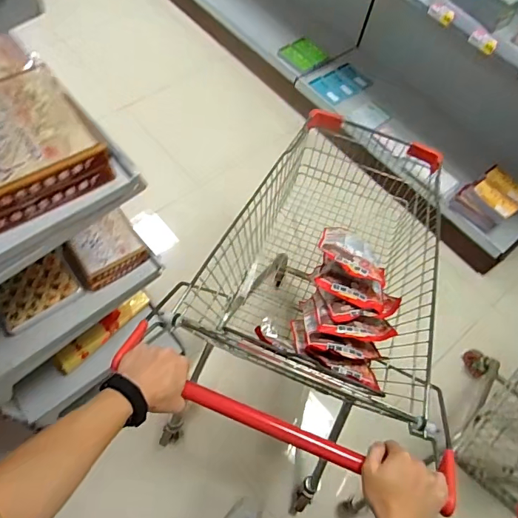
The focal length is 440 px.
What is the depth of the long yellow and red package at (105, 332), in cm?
108.5
